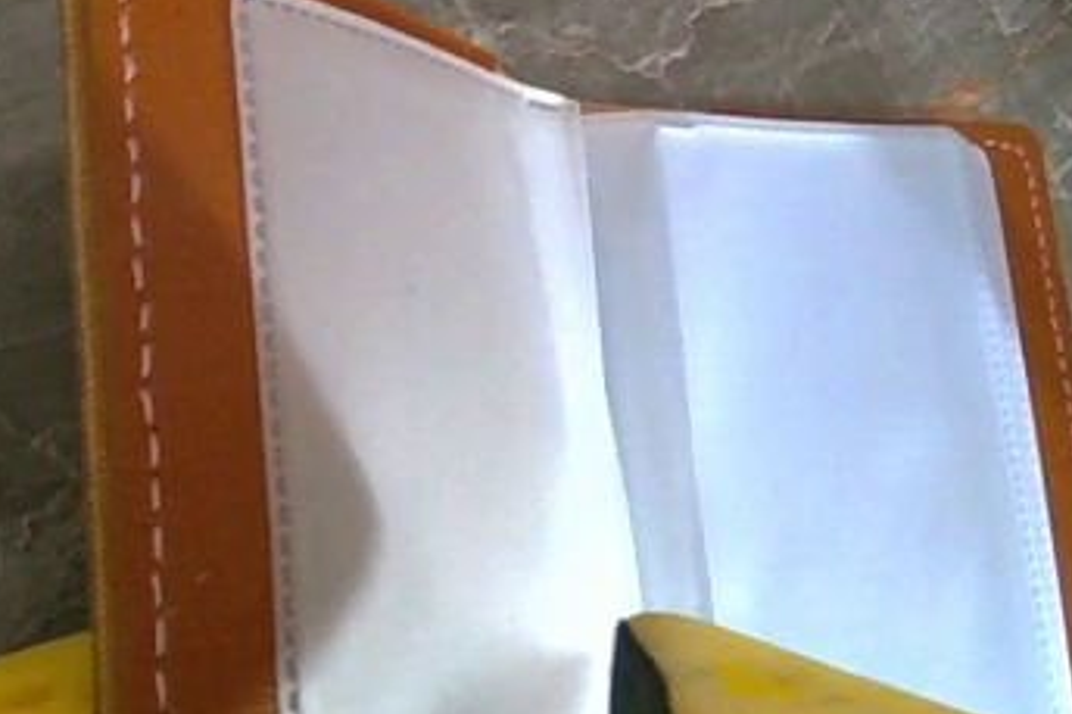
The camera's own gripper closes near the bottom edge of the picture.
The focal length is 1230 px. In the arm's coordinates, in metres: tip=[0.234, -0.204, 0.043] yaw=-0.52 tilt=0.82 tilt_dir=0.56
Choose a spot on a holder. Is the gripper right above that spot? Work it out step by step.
Holder: at (166, 419)
Where the gripper would land: (380, 684)
Offset right in the picture ≈ -0.020 m
Offset up in the picture ≈ 0.019 m
Picture right, in the arm's axes = (cos(yaw), sin(yaw)) = (cos(-0.52), sin(-0.52)) = (0.868, -0.497)
Picture up, in the arm's axes = (-sin(yaw), cos(yaw)) = (0.497, 0.868)
Move = offset right × picture right + offset up × picture up = -0.020 × (0.868, -0.497) + 0.019 × (0.497, 0.868) = (-0.008, 0.026) m
New position = tip + move = (0.234, -0.204) + (-0.008, 0.026) = (0.226, -0.178) m
Length of the move = √((-0.008)² + 0.026²) = 0.027 m
Lined up (within 0.02 m)? 0.027 ≥ 0.02, so no
